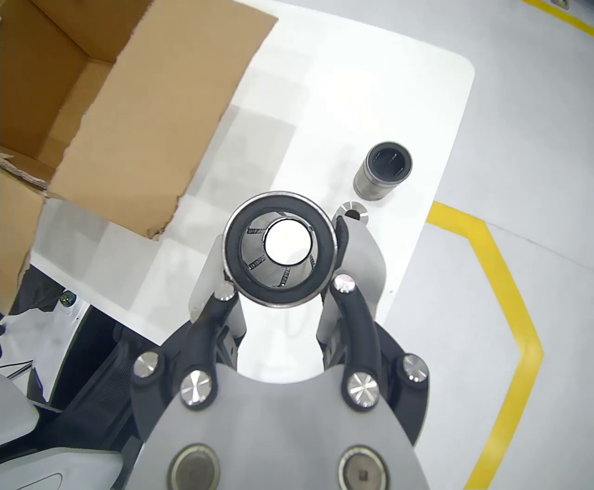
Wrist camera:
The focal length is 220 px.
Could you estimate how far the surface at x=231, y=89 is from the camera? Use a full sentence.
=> Along the camera's viewing axis, the surface at x=231, y=89 is 17.4 centimeters out.
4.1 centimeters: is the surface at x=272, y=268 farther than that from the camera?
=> Yes
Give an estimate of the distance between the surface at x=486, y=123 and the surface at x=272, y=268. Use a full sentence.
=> The surface at x=486, y=123 and the surface at x=272, y=268 are 134.3 centimeters apart.
